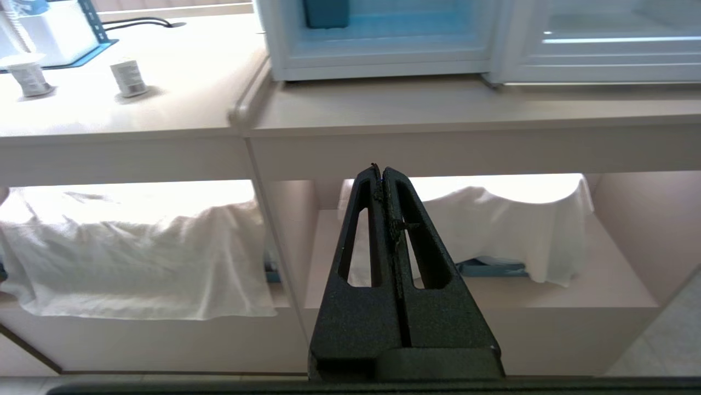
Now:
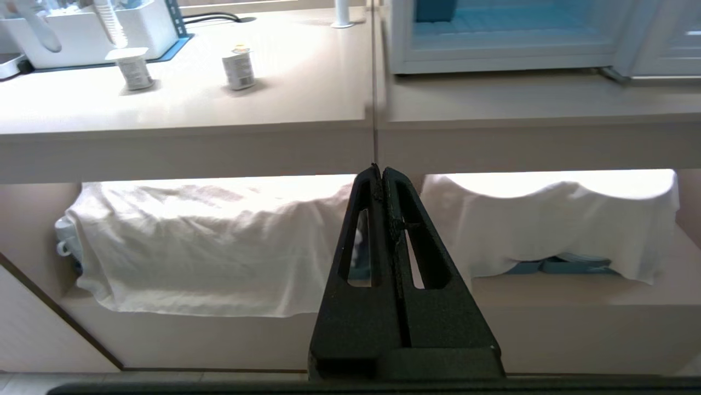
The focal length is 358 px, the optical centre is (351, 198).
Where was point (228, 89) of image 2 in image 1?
[120, 96]
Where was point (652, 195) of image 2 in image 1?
[554, 199]
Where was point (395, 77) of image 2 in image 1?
[284, 83]
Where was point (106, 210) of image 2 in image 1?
[29, 215]
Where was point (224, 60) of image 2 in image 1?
[112, 68]
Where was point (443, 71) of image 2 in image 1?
[325, 77]
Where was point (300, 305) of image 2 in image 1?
[220, 308]
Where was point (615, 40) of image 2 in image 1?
[488, 47]
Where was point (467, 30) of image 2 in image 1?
[355, 37]
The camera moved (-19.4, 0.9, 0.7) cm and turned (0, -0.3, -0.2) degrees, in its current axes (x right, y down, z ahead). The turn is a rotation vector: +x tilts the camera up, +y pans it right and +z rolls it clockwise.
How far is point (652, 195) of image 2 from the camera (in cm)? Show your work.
In image 1: (554, 199)
Lens distortion: small
With the camera's turn undone = (554, 199) rotated by (0, 0.3, 0.2) degrees = (556, 200)
Parallax in x = 556 - 652 = -96 px
Pixels from centre = 556 - 351 = 205 px
Depth = (focal length * move right - pixels from centre * move ahead) / parallax = (358 * (-19.4) - 205 * 0.7) / (-96) = (-6945.2 - 143.5) / (-96) = -7088.7 / (-96) = 73.8 cm
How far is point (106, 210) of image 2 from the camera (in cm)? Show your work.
In image 1: (29, 215)
Lens distortion: small
With the camera's turn undone = (29, 215) rotated by (0, 0.3, 0.2) degrees = (32, 214)
Parallax in x = 32 - 106 = -74 px
Pixels from centre = 32 - 351 = -319 px
Depth = (focal length * move right - pixels from centre * move ahead) / parallax = (358 * (-19.4) - (-319) * 0.7) / (-74) = (-6945.2 - (-223.3)) / (-74) = -6721.9 / (-74) = 90.8 cm
